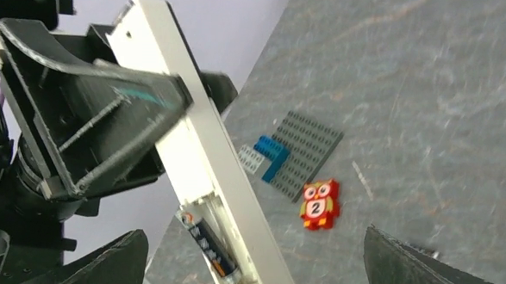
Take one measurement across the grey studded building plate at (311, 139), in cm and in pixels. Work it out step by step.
Actual span ≈ 12.5 cm
Edge pixels: (272, 186), (317, 121)
Span in pixels = √((317 - 272)² + (186 - 121)²) = 79 px
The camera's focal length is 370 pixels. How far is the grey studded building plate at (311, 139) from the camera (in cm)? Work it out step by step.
Depth = focal length × actual span / span in pixels = 370 × 12.5 / 79 = 58.5 cm
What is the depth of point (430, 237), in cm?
42.0
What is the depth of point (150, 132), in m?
0.165
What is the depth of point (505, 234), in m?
0.374
